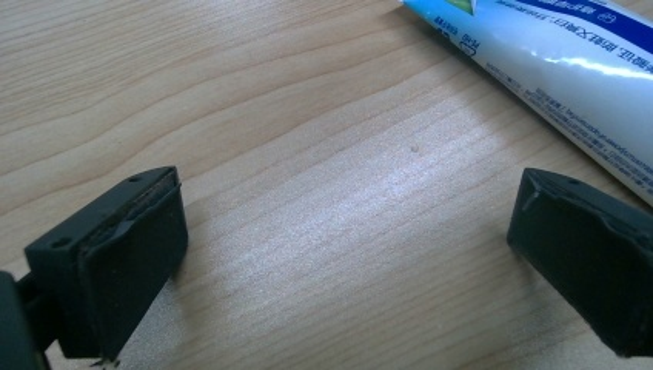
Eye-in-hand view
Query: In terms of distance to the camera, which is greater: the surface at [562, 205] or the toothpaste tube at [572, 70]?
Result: toothpaste tube at [572, 70]
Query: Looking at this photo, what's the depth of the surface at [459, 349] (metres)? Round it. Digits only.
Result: 0.09
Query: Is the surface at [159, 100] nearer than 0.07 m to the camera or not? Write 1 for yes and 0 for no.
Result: 0
